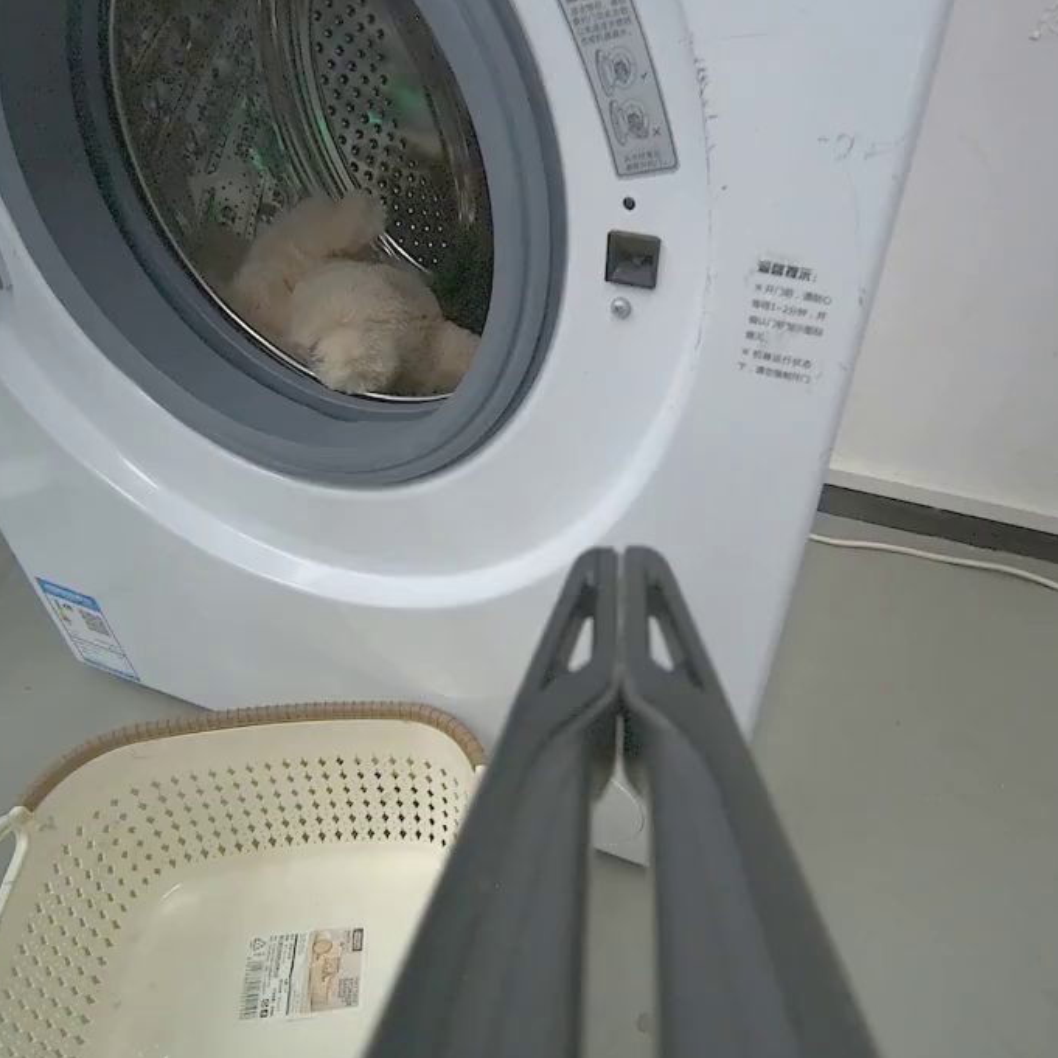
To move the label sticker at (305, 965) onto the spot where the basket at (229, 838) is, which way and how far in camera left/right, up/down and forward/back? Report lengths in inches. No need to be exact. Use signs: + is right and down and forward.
(-3, -3, +1)
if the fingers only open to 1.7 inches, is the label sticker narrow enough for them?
no
